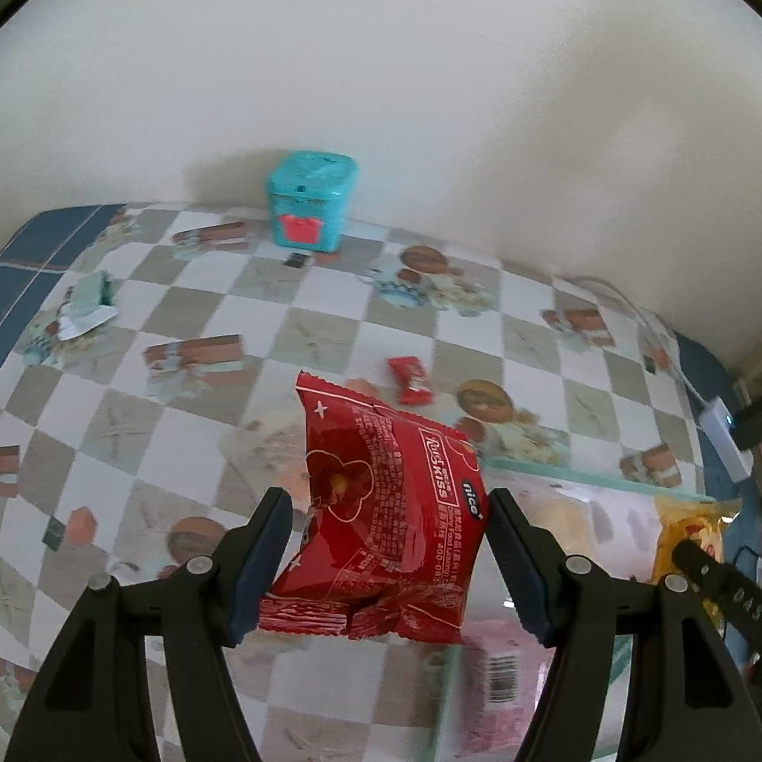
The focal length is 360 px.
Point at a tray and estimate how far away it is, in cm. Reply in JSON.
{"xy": [558, 471], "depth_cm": 24.1}
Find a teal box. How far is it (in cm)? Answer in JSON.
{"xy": [310, 200], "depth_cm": 28.7}
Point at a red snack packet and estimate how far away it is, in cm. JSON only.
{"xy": [386, 515], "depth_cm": 9.2}
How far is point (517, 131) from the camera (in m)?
0.268
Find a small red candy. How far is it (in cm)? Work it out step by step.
Position in the image: (411, 380)
Edges: (403, 356), (417, 405)
Apparent size = √((417 − 403)² + (405 − 356)²) = 51 px
Physical size ≈ 4.1 cm
Depth = focal length × physical size / apparent size = 360 × 4.1 / 51 = 28.9 cm
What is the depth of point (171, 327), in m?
0.278
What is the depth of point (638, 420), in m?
0.314
